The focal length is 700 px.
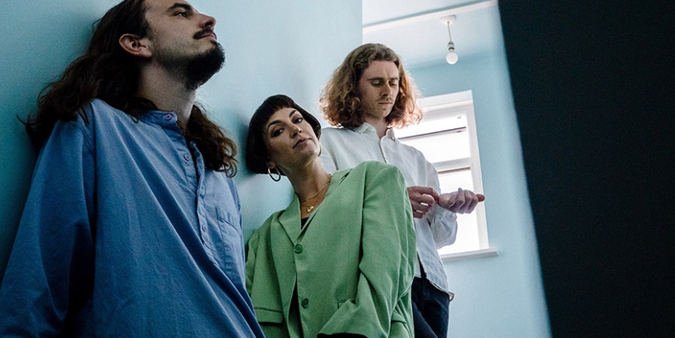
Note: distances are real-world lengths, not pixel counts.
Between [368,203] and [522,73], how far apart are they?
1.51 metres

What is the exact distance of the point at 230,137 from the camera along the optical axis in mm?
1979

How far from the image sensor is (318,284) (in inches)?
67.2

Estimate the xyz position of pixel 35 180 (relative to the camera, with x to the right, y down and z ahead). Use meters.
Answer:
(-0.51, 0.02, 1.17)

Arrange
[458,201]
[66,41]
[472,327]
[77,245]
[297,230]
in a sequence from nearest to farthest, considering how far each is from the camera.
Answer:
1. [77,245]
2. [66,41]
3. [297,230]
4. [458,201]
5. [472,327]

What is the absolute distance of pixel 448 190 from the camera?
4.52 metres

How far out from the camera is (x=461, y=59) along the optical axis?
189 inches

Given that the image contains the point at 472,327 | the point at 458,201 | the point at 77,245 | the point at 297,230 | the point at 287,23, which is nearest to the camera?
the point at 77,245

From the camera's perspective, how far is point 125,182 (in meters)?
1.25

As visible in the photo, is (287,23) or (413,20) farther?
(413,20)

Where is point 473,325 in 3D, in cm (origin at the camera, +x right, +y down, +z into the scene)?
(74, 85, 383)

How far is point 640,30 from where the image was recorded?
1.07 feet

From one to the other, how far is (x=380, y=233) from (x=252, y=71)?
81cm

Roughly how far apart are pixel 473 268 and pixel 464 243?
0.80 ft

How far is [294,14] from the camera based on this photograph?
2759 mm

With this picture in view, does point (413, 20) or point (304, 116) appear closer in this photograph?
point (304, 116)

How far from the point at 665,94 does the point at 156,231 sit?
40.8 inches

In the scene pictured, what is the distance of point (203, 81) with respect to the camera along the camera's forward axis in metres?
1.59

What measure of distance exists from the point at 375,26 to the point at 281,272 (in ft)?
9.75

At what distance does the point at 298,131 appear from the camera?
203cm

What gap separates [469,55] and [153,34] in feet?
11.4

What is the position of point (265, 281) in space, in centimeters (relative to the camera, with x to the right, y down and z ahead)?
(-18, 29, 178)

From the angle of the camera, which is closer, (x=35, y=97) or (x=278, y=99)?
(x=35, y=97)
